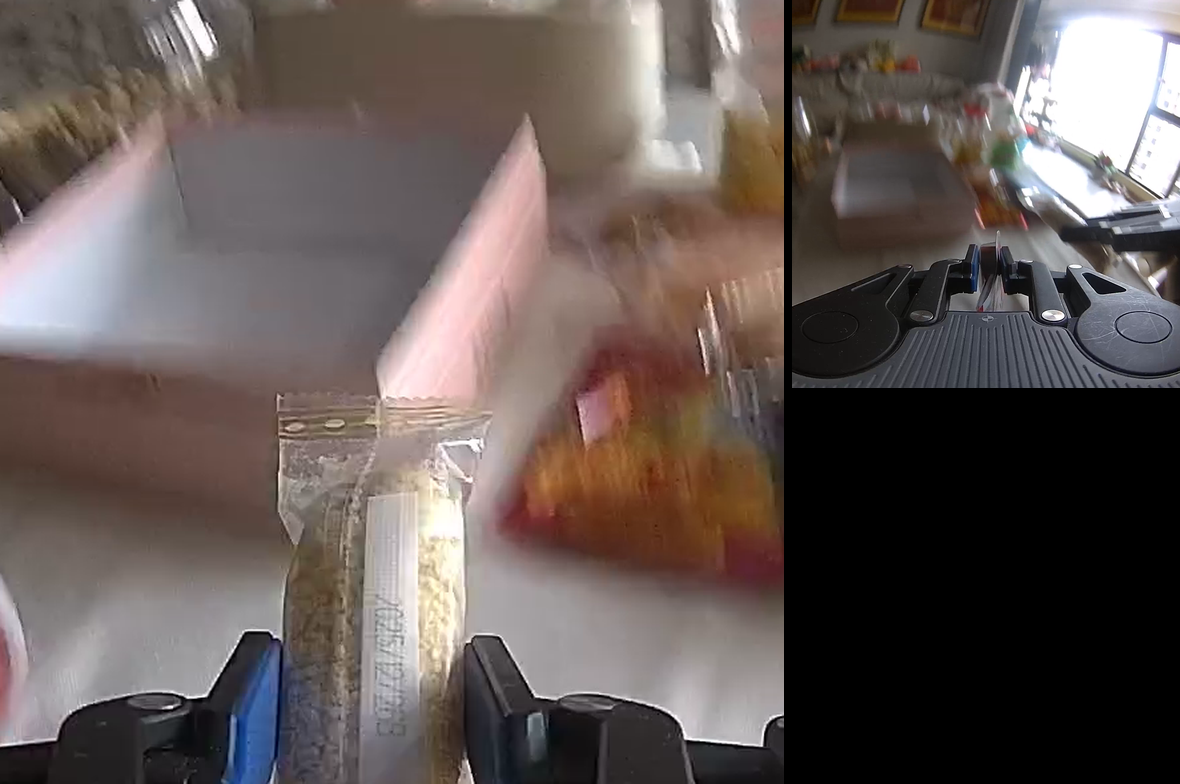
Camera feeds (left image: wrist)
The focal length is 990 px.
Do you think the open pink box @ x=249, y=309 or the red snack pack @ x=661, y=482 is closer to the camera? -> the red snack pack
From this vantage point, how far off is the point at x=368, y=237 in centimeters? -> about 48.1 cm
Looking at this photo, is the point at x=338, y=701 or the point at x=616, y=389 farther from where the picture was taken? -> the point at x=616, y=389
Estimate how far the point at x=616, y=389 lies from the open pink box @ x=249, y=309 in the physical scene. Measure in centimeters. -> about 18.2 cm
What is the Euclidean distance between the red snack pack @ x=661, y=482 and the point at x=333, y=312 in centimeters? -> about 18.7 cm
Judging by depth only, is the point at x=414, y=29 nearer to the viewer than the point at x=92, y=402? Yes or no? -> no
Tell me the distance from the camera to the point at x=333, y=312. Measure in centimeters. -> about 44.9 cm
